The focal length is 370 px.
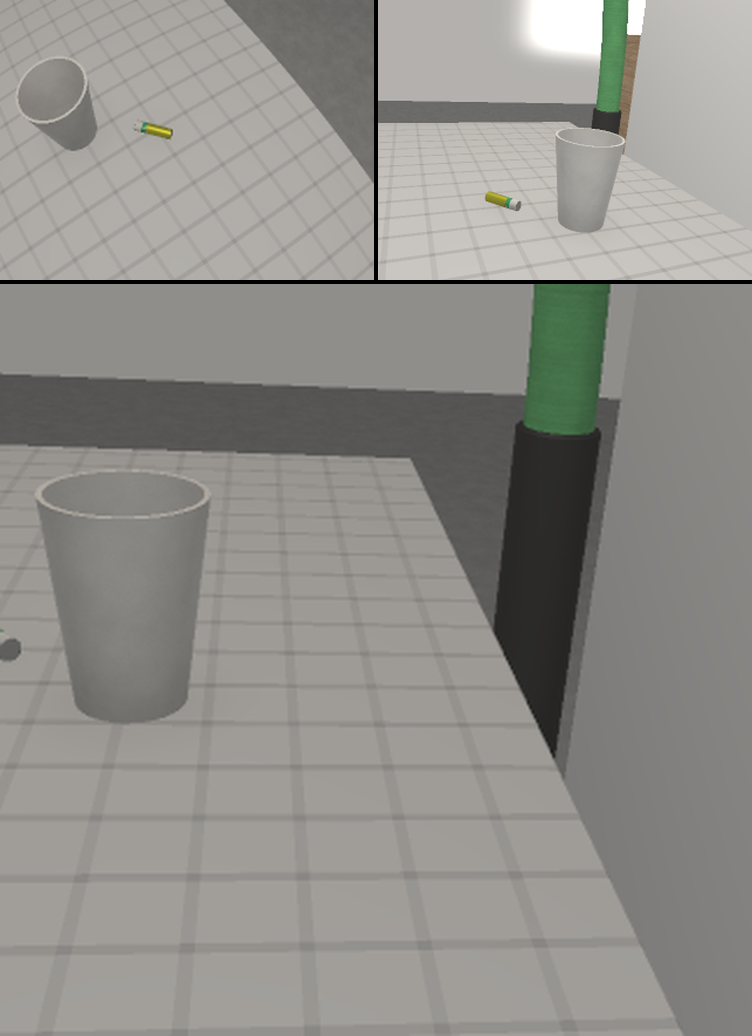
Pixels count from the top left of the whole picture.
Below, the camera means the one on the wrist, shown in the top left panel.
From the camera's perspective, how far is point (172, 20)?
1.847 feet

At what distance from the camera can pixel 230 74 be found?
1.722 ft

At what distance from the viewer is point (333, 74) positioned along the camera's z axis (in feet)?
4.558

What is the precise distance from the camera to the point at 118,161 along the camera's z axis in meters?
0.472

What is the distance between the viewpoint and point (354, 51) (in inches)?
56.86

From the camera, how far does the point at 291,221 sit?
44.2 centimetres

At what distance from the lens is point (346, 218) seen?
0.444 meters

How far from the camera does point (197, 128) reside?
49.1 cm
